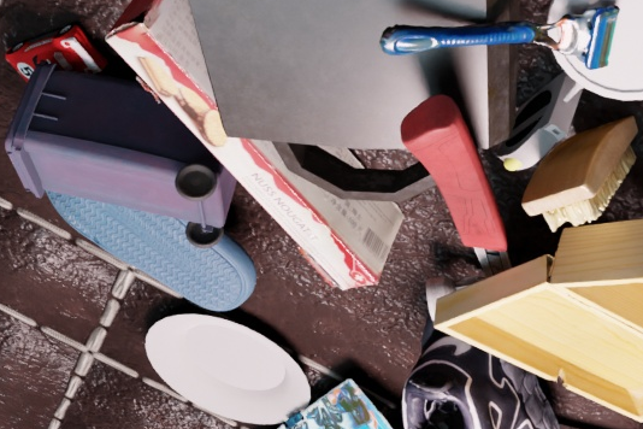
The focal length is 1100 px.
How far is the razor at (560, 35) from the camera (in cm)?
64.6
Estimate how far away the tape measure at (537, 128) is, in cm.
75.9
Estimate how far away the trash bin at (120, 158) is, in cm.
84.4
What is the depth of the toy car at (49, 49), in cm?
85.7
